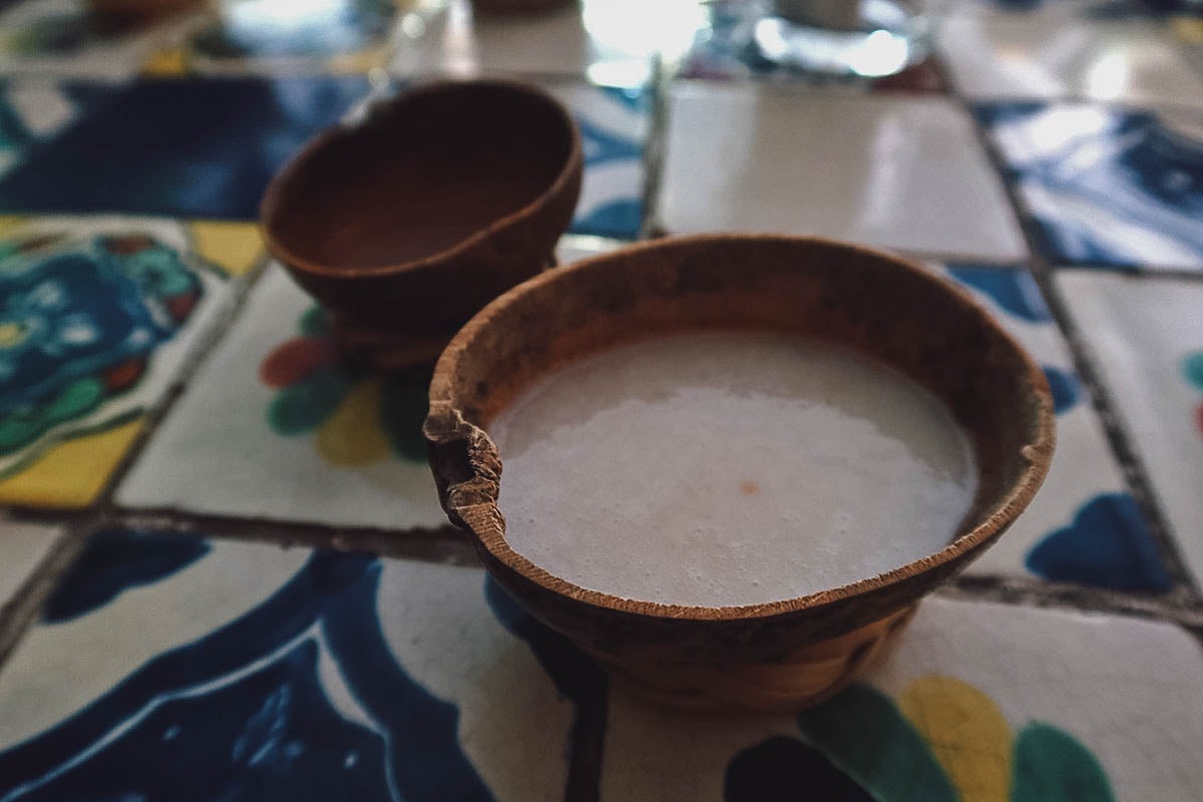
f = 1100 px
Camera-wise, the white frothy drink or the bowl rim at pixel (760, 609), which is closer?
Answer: The bowl rim
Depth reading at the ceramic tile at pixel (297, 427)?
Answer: 0.255 m
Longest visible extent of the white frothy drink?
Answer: 0.085 m
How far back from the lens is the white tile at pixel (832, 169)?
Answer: 0.339 m
